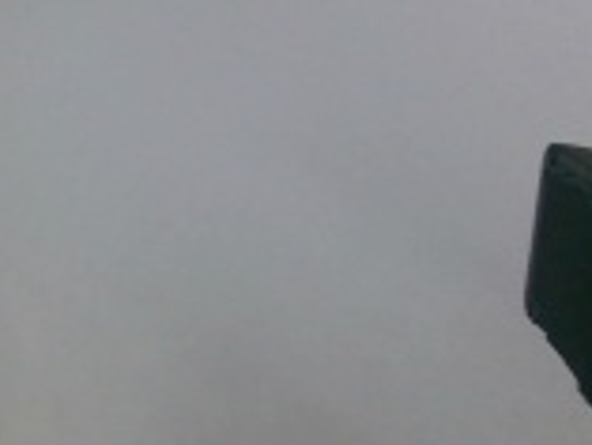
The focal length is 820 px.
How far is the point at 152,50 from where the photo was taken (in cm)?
25.4

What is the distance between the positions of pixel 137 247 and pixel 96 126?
4.6 centimetres

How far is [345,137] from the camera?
233mm

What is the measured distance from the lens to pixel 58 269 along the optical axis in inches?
7.84

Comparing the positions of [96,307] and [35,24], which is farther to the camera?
[35,24]

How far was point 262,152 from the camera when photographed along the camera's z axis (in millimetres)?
228

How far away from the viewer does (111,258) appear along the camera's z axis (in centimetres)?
20.2

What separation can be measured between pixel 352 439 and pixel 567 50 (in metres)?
0.148

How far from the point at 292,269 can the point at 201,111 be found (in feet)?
0.202

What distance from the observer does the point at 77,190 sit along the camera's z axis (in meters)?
0.216

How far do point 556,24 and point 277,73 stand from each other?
3.64 inches

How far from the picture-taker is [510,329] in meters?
0.197

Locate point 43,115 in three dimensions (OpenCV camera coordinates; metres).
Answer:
(-0.075, -0.032, 0.233)

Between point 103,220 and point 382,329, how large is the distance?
0.075m

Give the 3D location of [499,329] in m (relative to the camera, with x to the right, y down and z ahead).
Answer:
(0.045, 0.024, 0.197)

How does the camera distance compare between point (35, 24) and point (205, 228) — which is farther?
point (35, 24)

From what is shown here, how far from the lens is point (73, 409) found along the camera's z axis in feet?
0.581

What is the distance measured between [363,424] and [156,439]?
44mm

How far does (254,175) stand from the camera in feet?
0.730

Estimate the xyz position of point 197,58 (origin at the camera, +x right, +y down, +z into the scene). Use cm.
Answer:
(-3.1, -5.2, 25.3)
